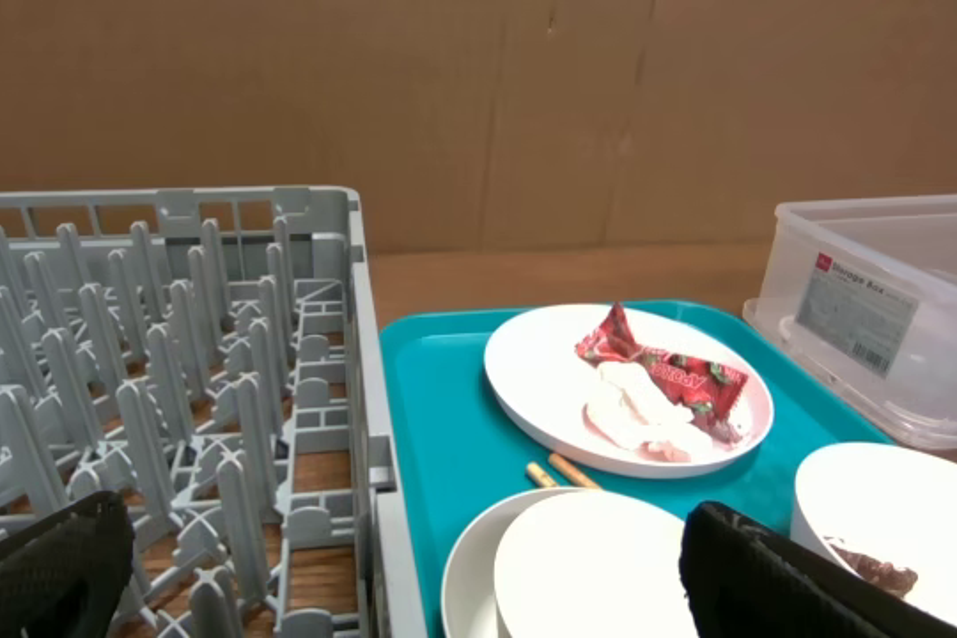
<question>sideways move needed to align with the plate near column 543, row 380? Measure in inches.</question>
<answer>right 3.7 in</answer>
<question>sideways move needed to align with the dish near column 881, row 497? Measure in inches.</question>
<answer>right 9.4 in</answer>
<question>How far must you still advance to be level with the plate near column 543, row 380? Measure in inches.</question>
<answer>10.6 in</answer>
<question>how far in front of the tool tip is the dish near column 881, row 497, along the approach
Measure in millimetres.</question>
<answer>149 mm</answer>
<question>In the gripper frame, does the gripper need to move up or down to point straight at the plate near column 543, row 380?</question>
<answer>down</answer>
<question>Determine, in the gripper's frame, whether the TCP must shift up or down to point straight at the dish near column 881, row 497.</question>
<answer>down</answer>
